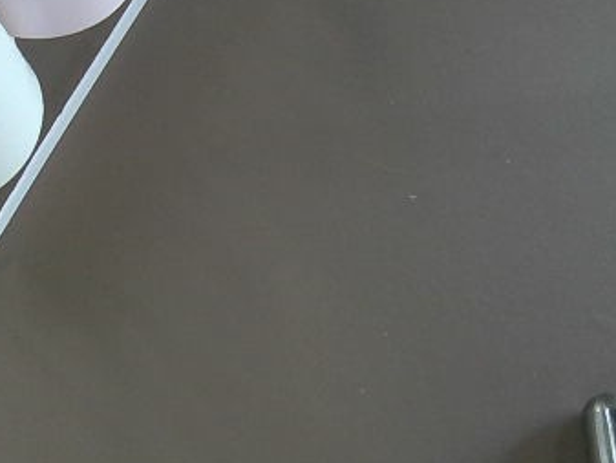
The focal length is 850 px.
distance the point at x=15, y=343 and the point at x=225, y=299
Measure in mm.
98mm
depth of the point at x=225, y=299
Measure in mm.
392mm
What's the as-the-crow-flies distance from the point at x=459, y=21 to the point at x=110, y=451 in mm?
274mm
